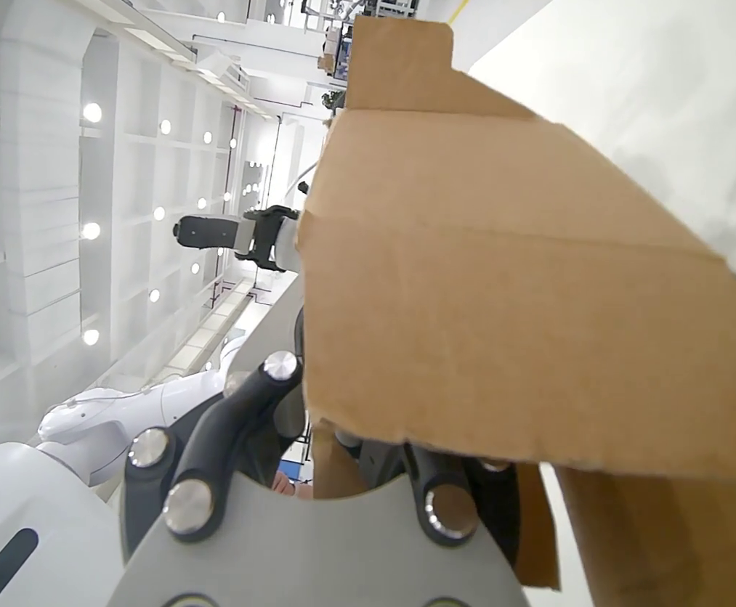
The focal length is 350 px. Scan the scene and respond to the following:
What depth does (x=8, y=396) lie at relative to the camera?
10.883ft

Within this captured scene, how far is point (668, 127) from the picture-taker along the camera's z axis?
0.208 metres

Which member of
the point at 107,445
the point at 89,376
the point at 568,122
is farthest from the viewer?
the point at 89,376

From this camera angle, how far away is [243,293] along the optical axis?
642.1cm

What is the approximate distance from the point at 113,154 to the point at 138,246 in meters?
1.357

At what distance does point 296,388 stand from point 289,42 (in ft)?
17.394

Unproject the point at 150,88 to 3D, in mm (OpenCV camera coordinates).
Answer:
(-3028, -2983, 4255)

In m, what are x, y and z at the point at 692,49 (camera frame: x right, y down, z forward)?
(0.199, -0.152, 0.190)

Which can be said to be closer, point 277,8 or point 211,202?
point 277,8

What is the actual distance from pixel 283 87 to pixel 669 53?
20.973ft

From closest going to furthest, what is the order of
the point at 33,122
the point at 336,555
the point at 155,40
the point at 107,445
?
the point at 336,555
the point at 107,445
the point at 33,122
the point at 155,40

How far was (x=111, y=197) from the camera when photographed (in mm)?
4011

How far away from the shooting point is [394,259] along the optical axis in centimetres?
6.8

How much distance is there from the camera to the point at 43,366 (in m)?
3.710

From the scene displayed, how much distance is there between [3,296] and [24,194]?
1127mm

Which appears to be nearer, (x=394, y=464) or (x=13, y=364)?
(x=394, y=464)

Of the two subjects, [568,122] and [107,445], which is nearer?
[568,122]

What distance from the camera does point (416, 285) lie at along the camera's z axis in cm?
6.5

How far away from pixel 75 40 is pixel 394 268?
5.429m

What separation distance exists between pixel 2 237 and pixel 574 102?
16.634 ft

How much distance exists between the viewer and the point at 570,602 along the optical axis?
0.795ft

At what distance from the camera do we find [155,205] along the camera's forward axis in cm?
489.4

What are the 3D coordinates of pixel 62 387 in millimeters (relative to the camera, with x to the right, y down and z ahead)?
(-3777, 1069, 3993)
